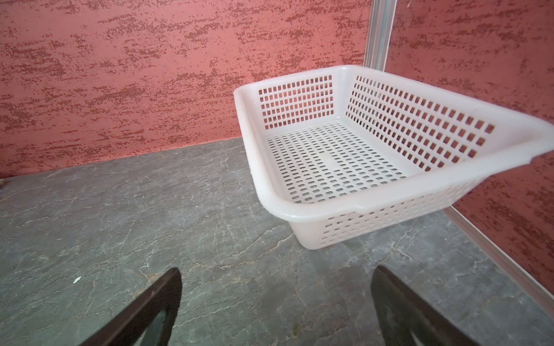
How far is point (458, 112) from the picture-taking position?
23.1cm

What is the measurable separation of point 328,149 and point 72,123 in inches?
21.76

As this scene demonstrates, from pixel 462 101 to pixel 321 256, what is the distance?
23.7cm

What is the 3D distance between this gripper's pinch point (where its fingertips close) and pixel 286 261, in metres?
0.130

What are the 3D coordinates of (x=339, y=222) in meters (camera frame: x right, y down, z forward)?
(0.058, 0.045, 0.171)

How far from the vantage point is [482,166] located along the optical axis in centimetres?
14.2

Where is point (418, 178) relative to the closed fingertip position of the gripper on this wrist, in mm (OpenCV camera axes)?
(105, -44, 45)

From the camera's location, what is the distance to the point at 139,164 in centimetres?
41.7

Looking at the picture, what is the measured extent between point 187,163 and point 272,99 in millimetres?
215

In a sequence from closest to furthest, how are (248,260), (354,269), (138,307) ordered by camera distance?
(138,307) < (354,269) < (248,260)

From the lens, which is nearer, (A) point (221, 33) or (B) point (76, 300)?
(B) point (76, 300)

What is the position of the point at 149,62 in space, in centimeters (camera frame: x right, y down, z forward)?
(-24.3, -19.4, 38.0)

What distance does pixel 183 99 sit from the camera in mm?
425

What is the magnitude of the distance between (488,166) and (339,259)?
0.472ft

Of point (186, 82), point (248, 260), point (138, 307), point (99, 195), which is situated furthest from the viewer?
point (186, 82)

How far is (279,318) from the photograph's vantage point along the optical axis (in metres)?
0.175

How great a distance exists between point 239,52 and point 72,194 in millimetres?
405

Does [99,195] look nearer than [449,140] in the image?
No

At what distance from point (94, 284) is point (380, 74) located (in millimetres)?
495

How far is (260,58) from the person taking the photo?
15.70 inches

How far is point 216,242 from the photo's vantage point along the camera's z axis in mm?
246

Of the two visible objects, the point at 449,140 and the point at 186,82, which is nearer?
the point at 449,140

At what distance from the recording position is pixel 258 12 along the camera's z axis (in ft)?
1.171

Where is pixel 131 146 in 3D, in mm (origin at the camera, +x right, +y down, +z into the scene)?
(-346, -49, 474)

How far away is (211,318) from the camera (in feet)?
0.598

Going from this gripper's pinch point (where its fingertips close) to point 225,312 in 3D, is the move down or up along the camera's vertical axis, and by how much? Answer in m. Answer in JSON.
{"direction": "down", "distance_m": 0.077}

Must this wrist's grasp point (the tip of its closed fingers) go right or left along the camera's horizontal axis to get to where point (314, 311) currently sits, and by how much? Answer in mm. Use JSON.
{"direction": "right", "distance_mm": 38}
